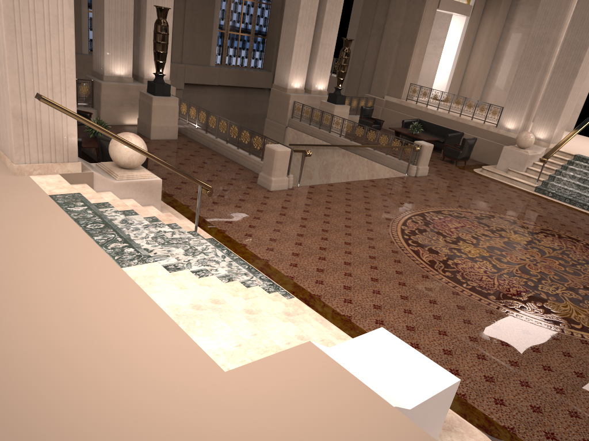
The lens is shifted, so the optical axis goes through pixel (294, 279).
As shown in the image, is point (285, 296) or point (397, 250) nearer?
point (285, 296)

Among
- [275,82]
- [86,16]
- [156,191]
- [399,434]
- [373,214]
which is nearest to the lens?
[399,434]

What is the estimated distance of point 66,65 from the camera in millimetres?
5576

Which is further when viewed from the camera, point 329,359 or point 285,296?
point 285,296

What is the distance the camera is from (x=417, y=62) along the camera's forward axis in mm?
18097

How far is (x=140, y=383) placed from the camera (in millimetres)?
3073

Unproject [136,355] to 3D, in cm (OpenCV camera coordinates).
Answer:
(-103, 50, 330)

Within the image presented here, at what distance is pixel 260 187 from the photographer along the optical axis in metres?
10.0

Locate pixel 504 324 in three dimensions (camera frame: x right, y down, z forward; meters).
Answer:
(2.75, 0.60, 6.66)

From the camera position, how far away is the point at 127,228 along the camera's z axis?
5.32 meters

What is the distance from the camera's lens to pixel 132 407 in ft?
9.47

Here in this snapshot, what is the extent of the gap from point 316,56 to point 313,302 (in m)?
12.2

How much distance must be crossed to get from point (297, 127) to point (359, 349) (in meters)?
12.8

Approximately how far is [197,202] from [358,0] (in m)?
15.9

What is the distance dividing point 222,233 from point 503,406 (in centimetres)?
457

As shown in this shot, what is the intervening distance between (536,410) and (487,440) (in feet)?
2.90

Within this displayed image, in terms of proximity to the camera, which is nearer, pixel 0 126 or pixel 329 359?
pixel 329 359

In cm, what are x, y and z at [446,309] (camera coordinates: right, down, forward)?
(202, 42, 674)

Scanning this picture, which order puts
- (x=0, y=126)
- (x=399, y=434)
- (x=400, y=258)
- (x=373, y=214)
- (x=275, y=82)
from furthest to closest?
(x=275, y=82) → (x=373, y=214) → (x=400, y=258) → (x=0, y=126) → (x=399, y=434)

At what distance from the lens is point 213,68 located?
2082cm

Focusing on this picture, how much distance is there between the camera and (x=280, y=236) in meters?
8.01

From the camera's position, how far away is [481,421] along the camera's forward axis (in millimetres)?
4823

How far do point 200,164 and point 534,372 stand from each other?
7703 mm
